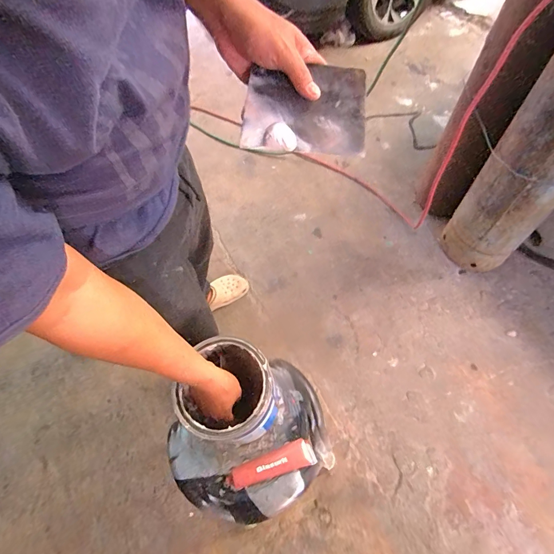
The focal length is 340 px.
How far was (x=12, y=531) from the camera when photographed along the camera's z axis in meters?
1.02

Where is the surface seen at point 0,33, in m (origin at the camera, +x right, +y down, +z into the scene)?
(-0.145, -0.128, 0.180)

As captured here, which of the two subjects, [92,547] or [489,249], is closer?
[92,547]

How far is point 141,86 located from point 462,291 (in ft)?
4.43

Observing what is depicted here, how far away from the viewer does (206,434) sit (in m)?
0.53

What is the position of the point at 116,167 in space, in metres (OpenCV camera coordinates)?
(-0.165, -0.113, 0.352)

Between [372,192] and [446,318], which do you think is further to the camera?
[372,192]

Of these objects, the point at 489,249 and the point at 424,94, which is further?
the point at 424,94

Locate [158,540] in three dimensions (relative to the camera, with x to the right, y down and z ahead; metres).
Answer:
(-0.341, 0.760, 0.986)

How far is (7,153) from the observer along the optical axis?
0.22 m

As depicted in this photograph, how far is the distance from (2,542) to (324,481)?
0.96m

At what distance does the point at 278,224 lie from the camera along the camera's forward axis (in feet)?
5.10

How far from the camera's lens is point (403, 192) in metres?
1.59

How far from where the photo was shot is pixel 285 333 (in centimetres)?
129.4

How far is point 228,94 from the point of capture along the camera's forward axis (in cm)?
210.3

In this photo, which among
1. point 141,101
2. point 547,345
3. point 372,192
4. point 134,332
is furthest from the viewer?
point 372,192

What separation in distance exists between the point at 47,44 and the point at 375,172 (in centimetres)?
171.1

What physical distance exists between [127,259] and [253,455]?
0.46 m

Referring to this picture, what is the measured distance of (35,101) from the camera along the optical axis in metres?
0.22

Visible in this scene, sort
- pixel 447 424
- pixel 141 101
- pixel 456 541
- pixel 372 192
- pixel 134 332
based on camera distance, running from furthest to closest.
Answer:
pixel 372 192, pixel 447 424, pixel 456 541, pixel 134 332, pixel 141 101

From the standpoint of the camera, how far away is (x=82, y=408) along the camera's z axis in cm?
119.2

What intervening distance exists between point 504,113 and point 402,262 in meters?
0.61

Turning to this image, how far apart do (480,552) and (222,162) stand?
6.037 feet
